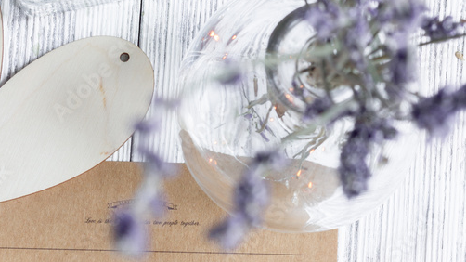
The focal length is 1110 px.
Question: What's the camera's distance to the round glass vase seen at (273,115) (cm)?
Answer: 35.0

